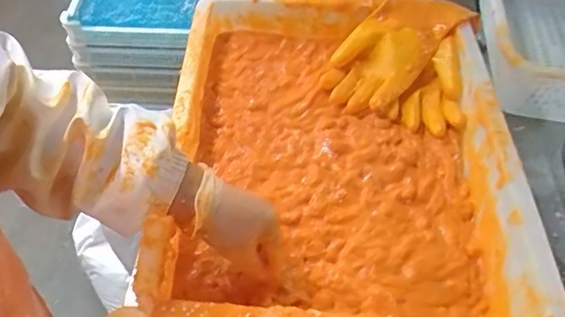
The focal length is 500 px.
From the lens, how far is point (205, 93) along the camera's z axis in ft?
2.236

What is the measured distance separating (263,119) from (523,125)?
431 millimetres

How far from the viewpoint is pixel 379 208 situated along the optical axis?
586 millimetres

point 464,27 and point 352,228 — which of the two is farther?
point 464,27

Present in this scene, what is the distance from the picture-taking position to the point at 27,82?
35.8 cm

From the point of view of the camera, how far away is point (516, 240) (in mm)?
530

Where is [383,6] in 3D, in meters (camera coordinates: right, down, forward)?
(0.143, -0.218, 0.735)

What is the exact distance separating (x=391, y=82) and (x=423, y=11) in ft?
0.423

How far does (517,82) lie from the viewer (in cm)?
75.9

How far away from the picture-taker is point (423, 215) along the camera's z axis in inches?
23.39

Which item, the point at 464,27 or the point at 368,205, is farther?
the point at 464,27

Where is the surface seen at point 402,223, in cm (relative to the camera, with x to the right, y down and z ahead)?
(13.3, 7.4, 58.0)

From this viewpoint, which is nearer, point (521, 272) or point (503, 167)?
point (521, 272)

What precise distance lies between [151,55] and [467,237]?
2.617 feet

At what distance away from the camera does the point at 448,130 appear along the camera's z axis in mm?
670

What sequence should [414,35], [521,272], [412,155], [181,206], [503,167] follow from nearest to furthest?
[181,206] → [521,272] → [503,167] → [412,155] → [414,35]

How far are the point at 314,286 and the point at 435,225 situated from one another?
0.535 ft

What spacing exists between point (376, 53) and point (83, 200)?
50.9 centimetres

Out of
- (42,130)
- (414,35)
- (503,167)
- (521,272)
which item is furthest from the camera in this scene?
(414,35)

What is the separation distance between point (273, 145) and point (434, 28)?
0.956ft

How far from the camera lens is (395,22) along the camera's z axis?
740 mm

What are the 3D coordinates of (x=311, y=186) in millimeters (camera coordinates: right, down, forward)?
(32, 32, 590)

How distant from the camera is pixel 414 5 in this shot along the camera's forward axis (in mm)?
739
